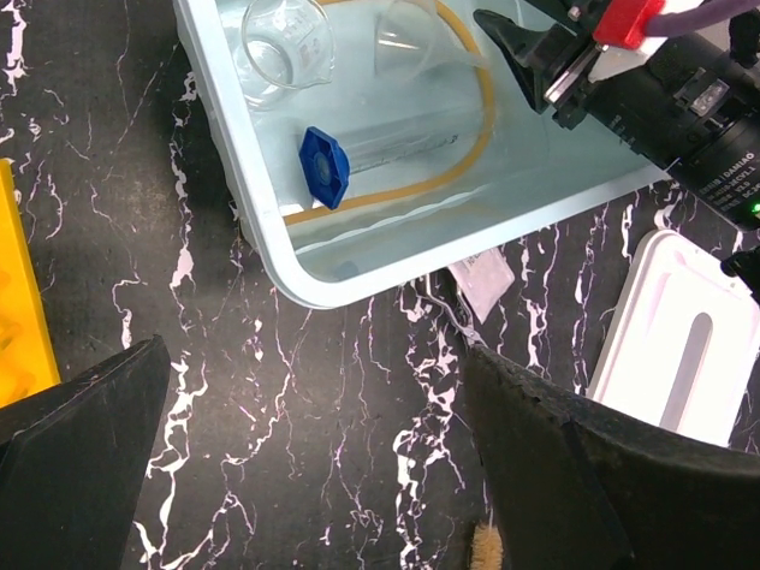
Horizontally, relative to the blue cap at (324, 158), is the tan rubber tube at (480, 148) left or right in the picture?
Right
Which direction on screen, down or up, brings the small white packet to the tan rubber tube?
Up
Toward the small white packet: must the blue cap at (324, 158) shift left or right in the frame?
Right
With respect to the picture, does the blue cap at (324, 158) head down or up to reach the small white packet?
Down
